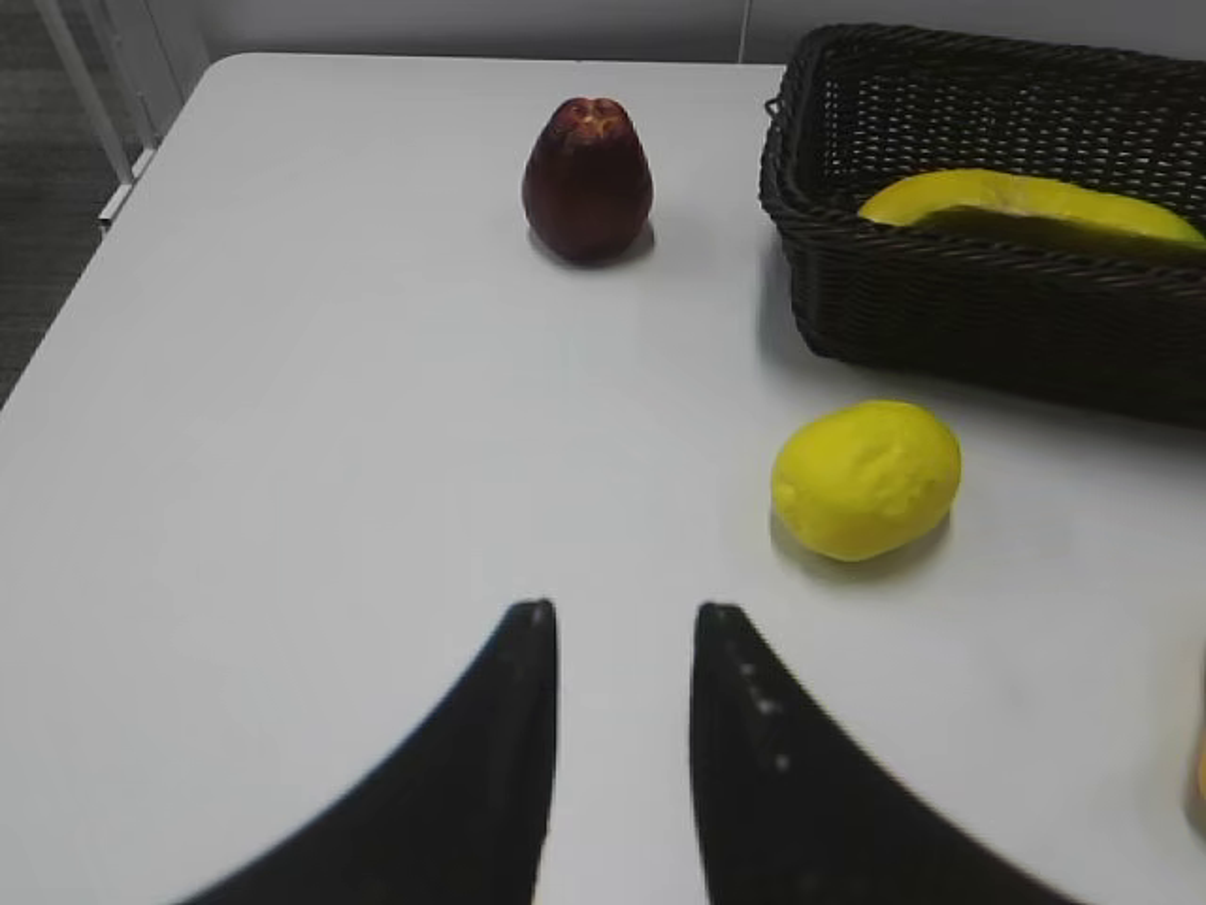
Measured horizontally, which is nearer the right border of the photo: the lemon-like fruit located at column 865, row 476 or the dark red fruit located at column 588, row 178? Answer: the lemon-like fruit
If this photo were flipped top-to-bottom, would the lemon-like fruit located at column 865, row 476 be to the right or left of the dark red fruit located at column 588, row 178? Answer: right
Reading the image line by line, starting at the top like a page of text, which of the dark red fruit located at column 588, row 178 or the lemon-like fruit located at column 865, row 476 comes later? Answer: the lemon-like fruit
If this image were a map with north pointing down, which of the lemon-like fruit located at column 865, row 476 or the dark red fruit located at column 588, row 178 would lie further north? Answer: the lemon-like fruit
